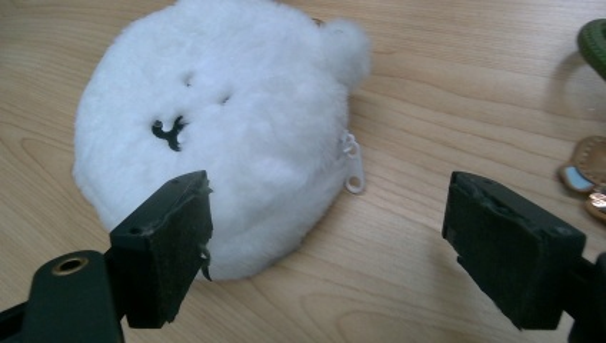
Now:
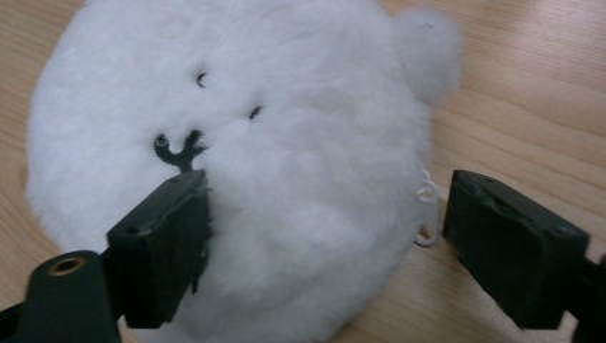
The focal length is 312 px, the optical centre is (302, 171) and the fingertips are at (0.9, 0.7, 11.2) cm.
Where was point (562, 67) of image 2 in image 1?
[468, 54]
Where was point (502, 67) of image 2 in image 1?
[423, 59]
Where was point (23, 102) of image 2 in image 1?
[71, 119]
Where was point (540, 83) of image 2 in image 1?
[451, 67]
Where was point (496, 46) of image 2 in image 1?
[420, 43]
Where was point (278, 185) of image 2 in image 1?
[241, 145]
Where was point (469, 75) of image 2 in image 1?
[399, 67]
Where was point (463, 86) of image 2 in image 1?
[393, 75]
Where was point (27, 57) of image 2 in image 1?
[74, 87]
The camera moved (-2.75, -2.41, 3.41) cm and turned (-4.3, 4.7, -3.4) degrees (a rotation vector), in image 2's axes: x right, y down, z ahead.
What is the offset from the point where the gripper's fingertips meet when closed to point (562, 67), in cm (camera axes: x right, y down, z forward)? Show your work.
Same point in image 1: (468, 54)
Lens distortion: small
Corrected for the turn = (468, 54) rotated by (4.3, -4.7, 3.4) degrees = (448, 41)
Shift in x = 448 - 562 = -114 px
Pixels from centre = 448 - 302 = 146 px
Depth = (focal length * move right - pixels from centre * move ahead) / shift = (312 * (-2.75) - 146 * 3.41) / (-114) = (-858 - 497.86) / (-114) = -1355.86 / (-114) = 11.9 cm
Right of the camera = (x - centre x) * depth / focal length = (562 - 302) * 11.9 / 312 = 9.9 cm
Down from the camera = (y - centre y) * depth / focal length = (67 - 171) * 11.9 / 312 = -4.0 cm
Offset = (right, down, depth) - fingertips = (9.9, -4.0, 11.9) - (0.9, 0.7, 11.2) = (9.0, -4.7, 0.7) cm
Between the fingers? no
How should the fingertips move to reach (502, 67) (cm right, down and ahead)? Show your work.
Same point in image 1: (423, 59)
Lens distortion: small
Corrected for the turn = (423, 59) rotated by (4.3, -4.7, 3.4) degrees = (404, 42)
Shift in x = 404 - 502 = -98 px
Pixels from centre = 404 - 302 = 102 px
Depth = (focal length * move right - pixels from centre * move ahead) / shift = (312 * (-2.75) - 102 * 3.41) / (-98) = (-858 - 347.82) / (-98) = -1205.82 / (-98) = 12.3 cm
Right of the camera = (x - centre x) * depth / focal length = (502 - 302) * 12.3 / 312 = 7.9 cm
Down from the camera = (y - centre y) * depth / focal length = (67 - 171) * 12.3 / 312 = -4.1 cm
Offset = (right, down, depth) - fingertips = (7.9, -4.1, 12.3) - (0.9, 0.7, 11.2) = (7.0, -4.8, 1.1) cm
Between the fingers? no
